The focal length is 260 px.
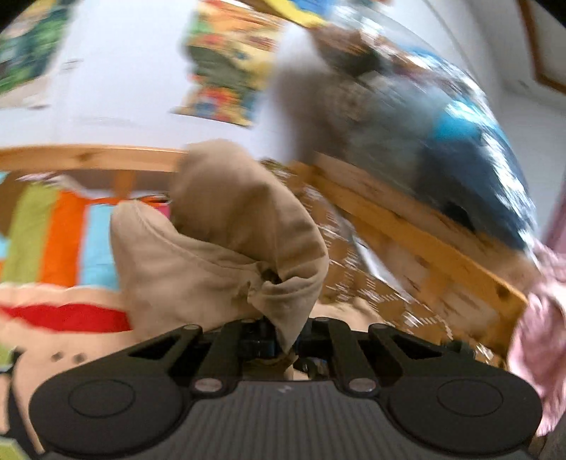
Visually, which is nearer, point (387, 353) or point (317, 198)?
point (387, 353)

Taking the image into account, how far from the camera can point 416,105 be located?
45.5 cm

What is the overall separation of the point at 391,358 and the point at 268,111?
0.765m

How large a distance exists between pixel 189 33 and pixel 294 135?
1.511ft

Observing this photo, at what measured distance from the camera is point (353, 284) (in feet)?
1.722

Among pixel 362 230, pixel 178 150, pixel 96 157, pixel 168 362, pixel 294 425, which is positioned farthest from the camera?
pixel 362 230

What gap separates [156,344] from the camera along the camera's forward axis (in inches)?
3.10

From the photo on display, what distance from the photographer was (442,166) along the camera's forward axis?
1.447 feet

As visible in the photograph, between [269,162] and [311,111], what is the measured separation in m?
0.251

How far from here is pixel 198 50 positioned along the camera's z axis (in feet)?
1.652

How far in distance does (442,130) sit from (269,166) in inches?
17.46

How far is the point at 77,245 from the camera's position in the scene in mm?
381

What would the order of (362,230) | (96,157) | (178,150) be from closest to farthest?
1. (96,157)
2. (178,150)
3. (362,230)

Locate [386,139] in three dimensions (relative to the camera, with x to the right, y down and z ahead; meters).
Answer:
(0.219, -0.235, 0.523)

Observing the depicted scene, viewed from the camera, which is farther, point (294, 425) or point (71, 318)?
point (71, 318)

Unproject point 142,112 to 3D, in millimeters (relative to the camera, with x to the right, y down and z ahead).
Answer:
(-363, -329, 515)

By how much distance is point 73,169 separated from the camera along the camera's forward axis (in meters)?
0.422

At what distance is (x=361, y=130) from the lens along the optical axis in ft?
1.892

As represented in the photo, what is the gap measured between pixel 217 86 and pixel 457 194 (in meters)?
0.632

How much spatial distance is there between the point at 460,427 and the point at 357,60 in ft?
2.238

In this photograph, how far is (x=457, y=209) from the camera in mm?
447

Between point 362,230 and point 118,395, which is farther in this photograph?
point 362,230

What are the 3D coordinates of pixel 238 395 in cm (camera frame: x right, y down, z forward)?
(-1.2, 3.6, 5.5)
